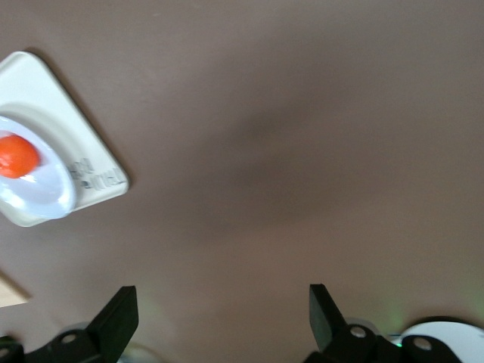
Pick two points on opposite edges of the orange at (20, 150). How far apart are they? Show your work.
Actual size ~ 7.1 cm
Endpoints: (20, 136), (20, 176)
Size in the image = 176 - 136 = 40 px
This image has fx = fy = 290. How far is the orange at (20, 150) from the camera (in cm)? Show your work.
Depth = focal length * actual size / size in the image = 290 * 7.1 / 40 = 51.5 cm
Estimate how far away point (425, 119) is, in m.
0.348
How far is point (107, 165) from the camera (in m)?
0.520
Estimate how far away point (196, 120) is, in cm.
42.9
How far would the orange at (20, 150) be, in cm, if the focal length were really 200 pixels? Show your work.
Depth = focal length * actual size / size in the image = 200 * 7.1 / 40 = 35.5 cm
